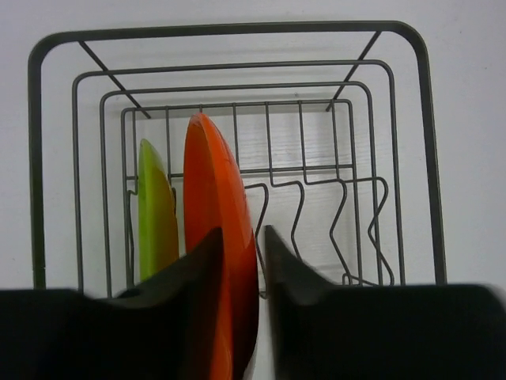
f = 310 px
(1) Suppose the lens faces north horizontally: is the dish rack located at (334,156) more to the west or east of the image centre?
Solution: east
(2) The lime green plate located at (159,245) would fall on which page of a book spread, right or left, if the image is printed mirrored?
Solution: right
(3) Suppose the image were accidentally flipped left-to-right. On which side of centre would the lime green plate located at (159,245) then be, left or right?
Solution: right
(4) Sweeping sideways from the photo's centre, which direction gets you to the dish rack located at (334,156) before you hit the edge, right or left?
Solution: right
